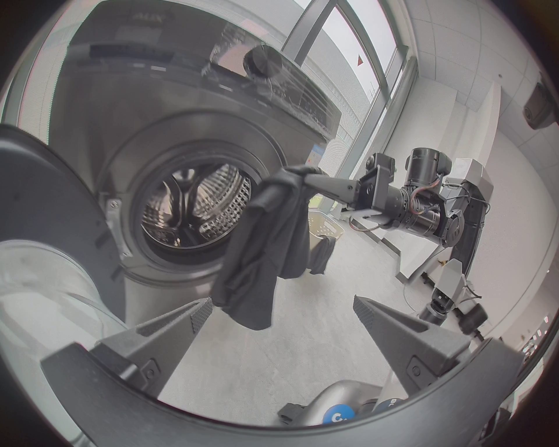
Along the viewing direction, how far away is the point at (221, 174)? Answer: 0.58 m
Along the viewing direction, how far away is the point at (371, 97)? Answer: 1.31 m
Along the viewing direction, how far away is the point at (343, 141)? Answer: 1.54 m
